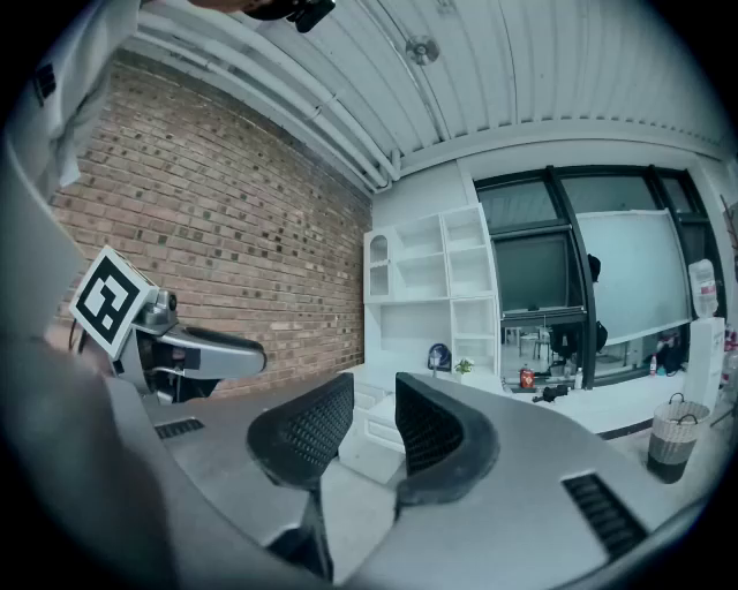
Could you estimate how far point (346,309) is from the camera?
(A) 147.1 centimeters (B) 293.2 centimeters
A

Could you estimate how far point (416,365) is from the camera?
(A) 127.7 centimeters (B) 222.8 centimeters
A

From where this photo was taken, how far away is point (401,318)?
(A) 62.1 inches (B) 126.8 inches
A

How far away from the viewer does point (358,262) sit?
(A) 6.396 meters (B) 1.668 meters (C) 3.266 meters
B

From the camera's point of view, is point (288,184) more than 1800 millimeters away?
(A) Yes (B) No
B

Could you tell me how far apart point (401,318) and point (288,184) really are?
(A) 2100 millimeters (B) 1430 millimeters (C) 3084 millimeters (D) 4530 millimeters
B

